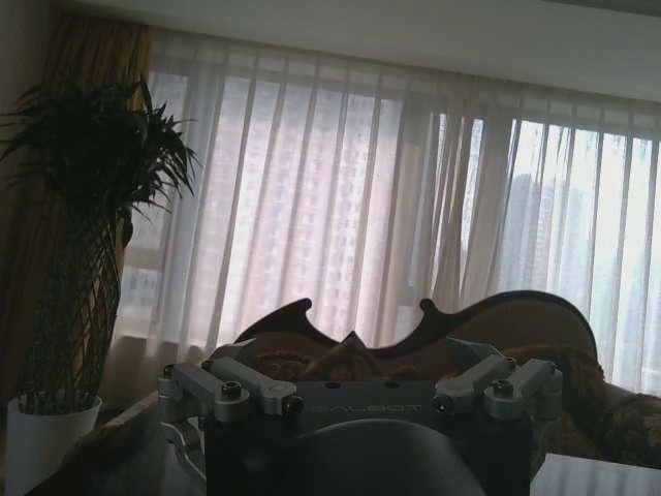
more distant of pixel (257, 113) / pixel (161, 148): pixel (257, 113)
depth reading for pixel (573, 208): 8.2 ft
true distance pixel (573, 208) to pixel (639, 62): 2.8 ft
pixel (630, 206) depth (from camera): 8.1 ft
